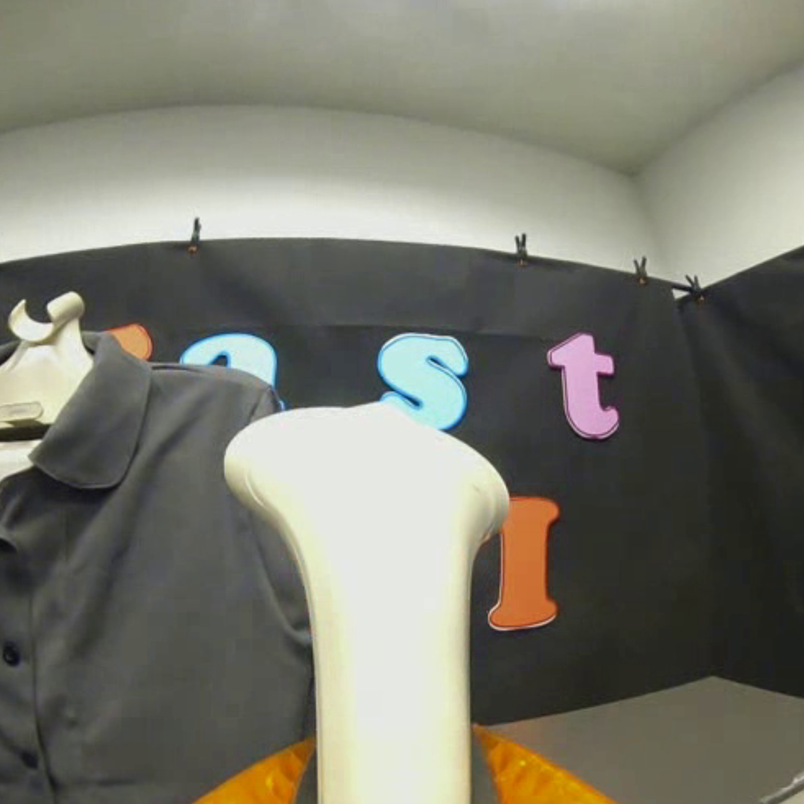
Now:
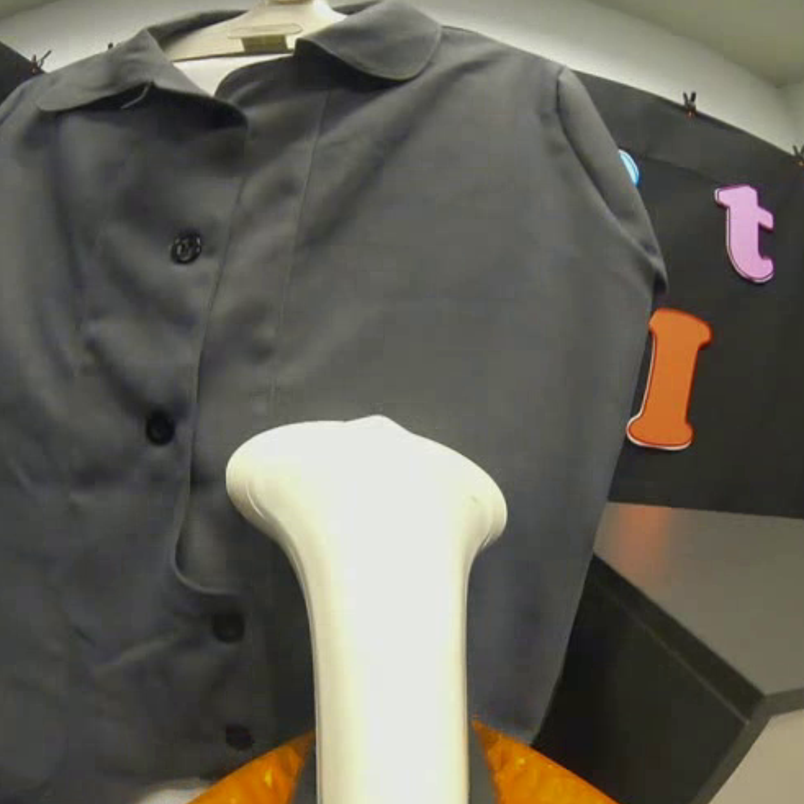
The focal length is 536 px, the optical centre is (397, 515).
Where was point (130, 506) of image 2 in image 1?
[26, 796]
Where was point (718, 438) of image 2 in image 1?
[579, 606]
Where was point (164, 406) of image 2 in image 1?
[27, 751]
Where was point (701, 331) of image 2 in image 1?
[549, 509]
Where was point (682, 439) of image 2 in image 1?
[545, 615]
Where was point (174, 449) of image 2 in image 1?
[39, 771]
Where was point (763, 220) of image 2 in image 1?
[602, 366]
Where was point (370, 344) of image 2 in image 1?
[129, 716]
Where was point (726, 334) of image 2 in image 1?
[573, 504]
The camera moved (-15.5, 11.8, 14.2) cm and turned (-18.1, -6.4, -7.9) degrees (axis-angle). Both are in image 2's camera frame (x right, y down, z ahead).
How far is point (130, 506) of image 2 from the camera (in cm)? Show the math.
In image 1: (26, 796)
Lens distortion: too large to triangulate
Estimated depth ~ 23.4 cm
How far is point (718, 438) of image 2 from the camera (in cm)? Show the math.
In image 1: (579, 606)
Lens distortion: too large to triangulate
Estimated depth ~ 103.1 cm
